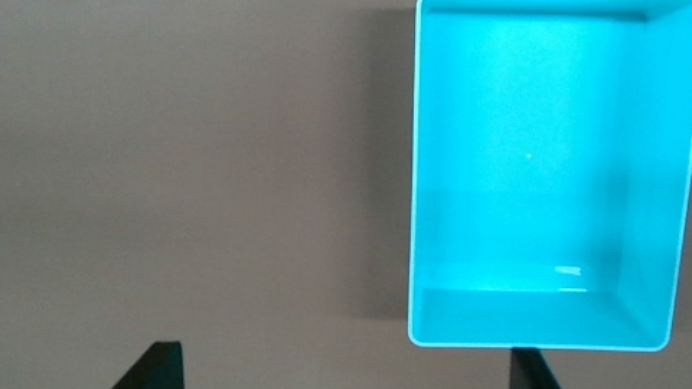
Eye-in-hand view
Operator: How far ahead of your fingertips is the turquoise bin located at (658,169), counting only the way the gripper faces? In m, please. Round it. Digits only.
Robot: 0.36
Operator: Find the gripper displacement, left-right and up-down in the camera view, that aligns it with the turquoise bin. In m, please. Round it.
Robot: right 0.27 / up 0.00
